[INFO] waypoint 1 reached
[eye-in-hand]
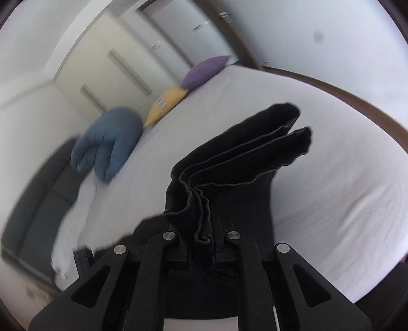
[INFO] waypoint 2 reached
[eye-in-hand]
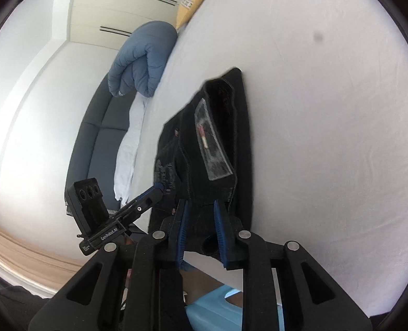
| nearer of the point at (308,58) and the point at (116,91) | The point at (308,58) |
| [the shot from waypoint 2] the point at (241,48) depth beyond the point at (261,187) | 64 mm |
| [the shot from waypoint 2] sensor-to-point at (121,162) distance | 1066 mm |
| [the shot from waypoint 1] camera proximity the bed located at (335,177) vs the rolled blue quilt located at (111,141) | The bed |
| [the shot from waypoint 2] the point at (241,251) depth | 73 mm |
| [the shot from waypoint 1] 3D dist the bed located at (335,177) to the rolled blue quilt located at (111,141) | 1186 mm |
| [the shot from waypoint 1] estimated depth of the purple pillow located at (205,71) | 1036 mm |
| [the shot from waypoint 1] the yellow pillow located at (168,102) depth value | 1157 mm |
